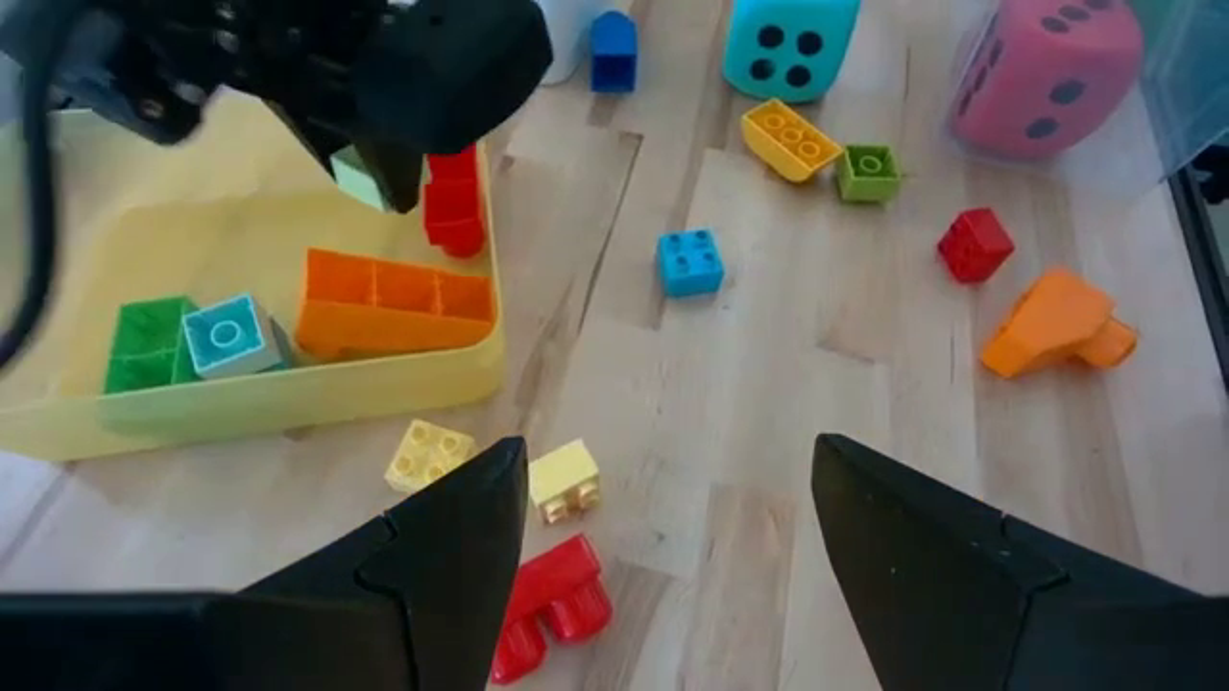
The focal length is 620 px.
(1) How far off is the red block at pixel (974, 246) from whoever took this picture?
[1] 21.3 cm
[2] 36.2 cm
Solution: 2
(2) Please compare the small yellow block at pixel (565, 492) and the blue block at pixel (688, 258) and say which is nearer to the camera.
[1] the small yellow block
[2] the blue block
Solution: 1
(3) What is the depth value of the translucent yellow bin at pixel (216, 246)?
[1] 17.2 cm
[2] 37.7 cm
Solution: 2
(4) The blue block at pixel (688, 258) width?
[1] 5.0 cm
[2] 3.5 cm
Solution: 2
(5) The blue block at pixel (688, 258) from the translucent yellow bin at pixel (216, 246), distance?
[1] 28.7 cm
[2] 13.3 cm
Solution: 1
